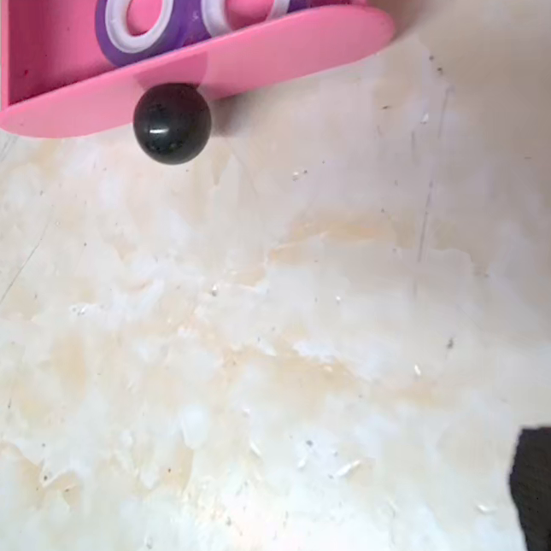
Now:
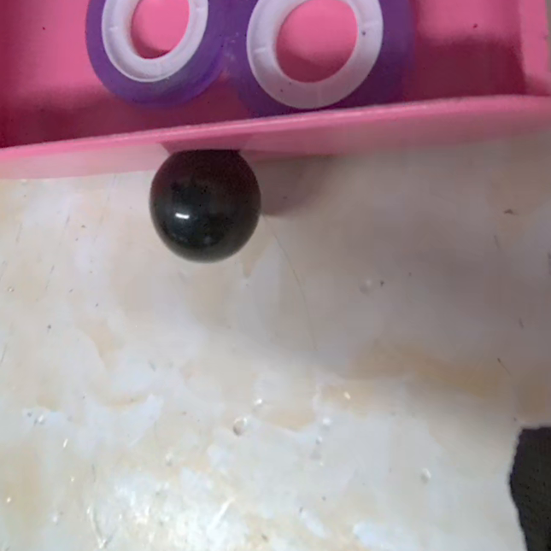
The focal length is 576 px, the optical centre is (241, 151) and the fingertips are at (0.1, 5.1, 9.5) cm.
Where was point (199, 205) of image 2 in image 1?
[163, 120]
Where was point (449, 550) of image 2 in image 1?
[355, 348]
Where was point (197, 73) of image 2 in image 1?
[170, 39]
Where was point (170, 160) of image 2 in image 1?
[145, 93]
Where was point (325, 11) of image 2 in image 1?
out of view
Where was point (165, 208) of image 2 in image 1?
[143, 127]
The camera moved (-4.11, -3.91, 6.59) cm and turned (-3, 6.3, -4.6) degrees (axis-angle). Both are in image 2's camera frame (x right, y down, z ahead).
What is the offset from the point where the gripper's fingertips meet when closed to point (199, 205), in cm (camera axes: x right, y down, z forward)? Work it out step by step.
Same point in image 1: (163, 120)
Lens distortion: small
With the camera's turn undone = (163, 120) rotated by (3, -6.3, 4.6) degrees = (101, 80)
Parallax in y = 80 − 205 = -125 px
Pixels from centre = 80 − 151 = -71 px
Depth = (focal length × move down − pixels from centre × move ahead) ÷ parallax = (576 × (-3.91) − (-71) × 6.59) ÷ (-125) = (-2252.16 − (-467.89)) ÷ (-125) = -1784.27 ÷ (-125) = 14.3 cm
Right of the camera = (x − centre x) × depth ÷ focal length = (199 − 241) × 14.3 ÷ 576 = -1.0 cm
Down from the camera = (y − centre y) × depth ÷ focal length = (205 − 151) × 14.3 ÷ 576 = 1.3 cm
Offset = (right, down, depth) − fingertips = (-1.0, 1.3, 14.3) − (0.1, 5.1, 9.5) = (-1.1, -3.8, 4.8) cm
Between the fingers? no
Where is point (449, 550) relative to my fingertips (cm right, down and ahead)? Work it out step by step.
Same point in image 1: (355, 348)
Lens distortion: small
With the camera's turn undone = (355, 348) rotated by (3, -6.3, 4.6) degrees = (275, 318)
Parallax in y = 318 − 550 = -232 px
Pixels from centre = 318 − 151 = 167 px
Depth = (focal length × move down − pixels from centre × move ahead) ÷ parallax = (576 × (-3.91) − 167 × 6.59) ÷ (-232) = (-2252.16 − 1100.53) ÷ (-232) = -3352.69 ÷ (-232) = 14.5 cm
Right of the camera ≈ 5.2 cm
Down from the camera ≈ 9.4 cm
Offset = (right, down, depth) − fingertips = (5.2, 9.4, 14.5) − (0.1, 5.1, 9.5) = (5.1, 4.3, 5.0) cm
Between the fingers? no
